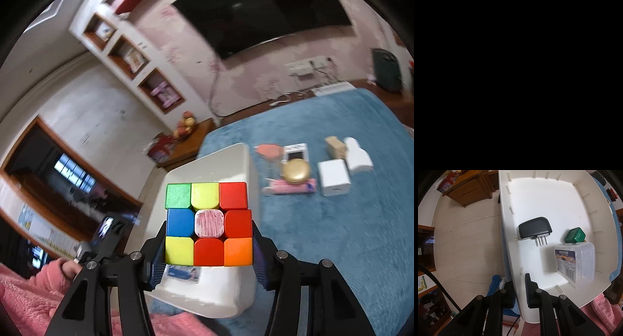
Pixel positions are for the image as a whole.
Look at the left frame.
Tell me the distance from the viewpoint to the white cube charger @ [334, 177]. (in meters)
0.203

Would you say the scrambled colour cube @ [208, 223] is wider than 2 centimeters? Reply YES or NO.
YES

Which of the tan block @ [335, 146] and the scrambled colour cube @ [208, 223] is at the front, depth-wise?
scrambled colour cube

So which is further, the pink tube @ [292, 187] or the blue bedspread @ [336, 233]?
pink tube

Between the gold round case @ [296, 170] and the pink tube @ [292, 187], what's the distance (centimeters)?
3.1

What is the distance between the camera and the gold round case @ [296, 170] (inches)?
9.8

